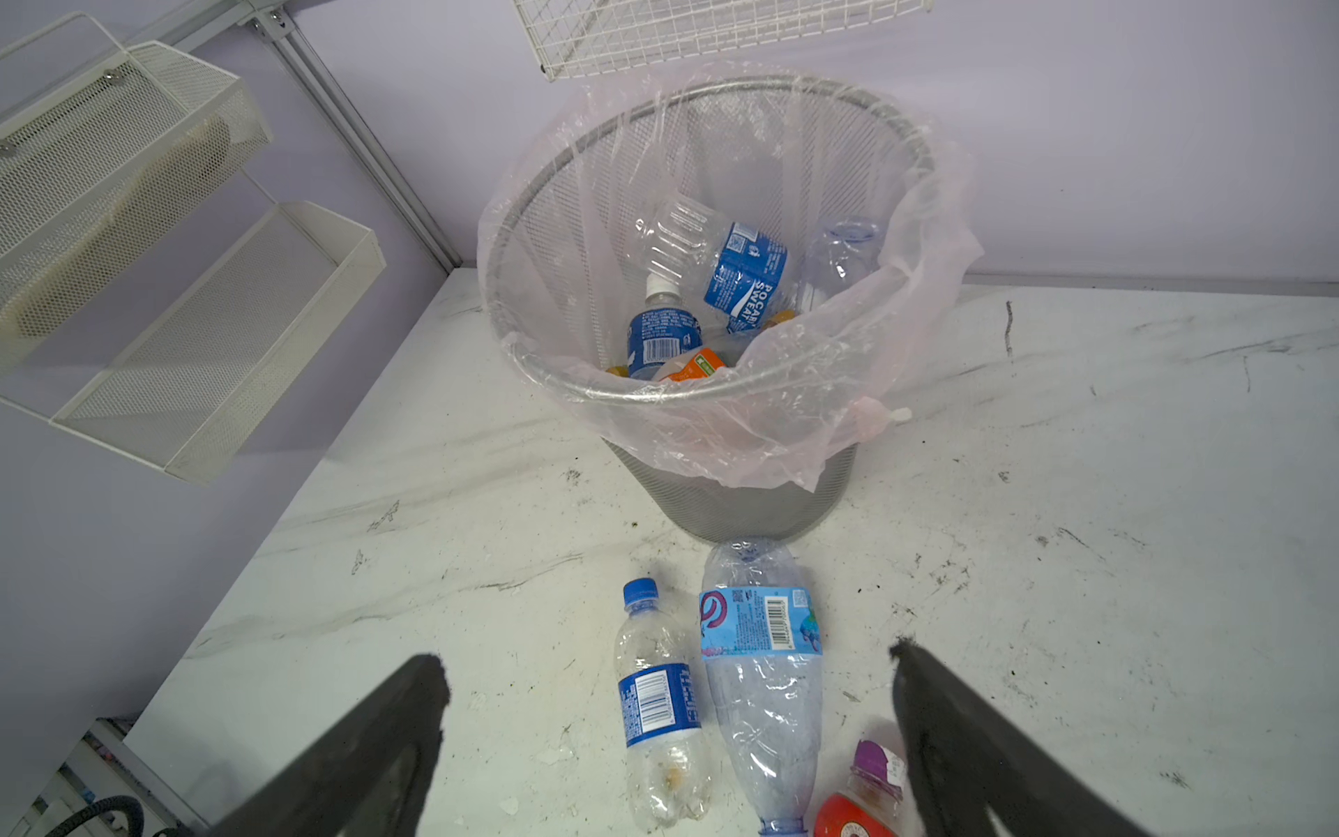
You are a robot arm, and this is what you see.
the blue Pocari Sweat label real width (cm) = 5
